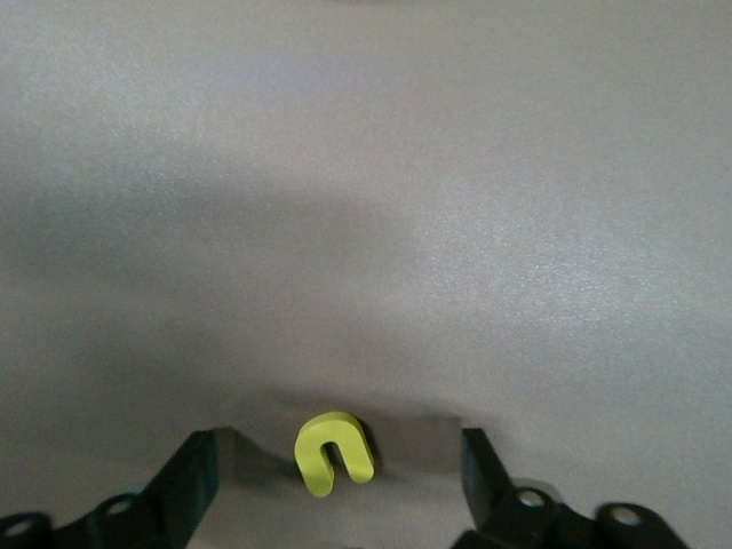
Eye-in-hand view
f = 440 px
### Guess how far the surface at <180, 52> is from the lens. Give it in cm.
approximately 14.2 centimetres

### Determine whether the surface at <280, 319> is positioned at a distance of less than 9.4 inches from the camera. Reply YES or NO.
YES

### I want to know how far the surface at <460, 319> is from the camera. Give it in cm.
approximately 15.0 centimetres

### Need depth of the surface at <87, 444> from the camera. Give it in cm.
approximately 15.1 centimetres

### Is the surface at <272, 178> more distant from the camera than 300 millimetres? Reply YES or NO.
NO

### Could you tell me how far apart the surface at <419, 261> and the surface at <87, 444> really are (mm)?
approximately 130 millimetres

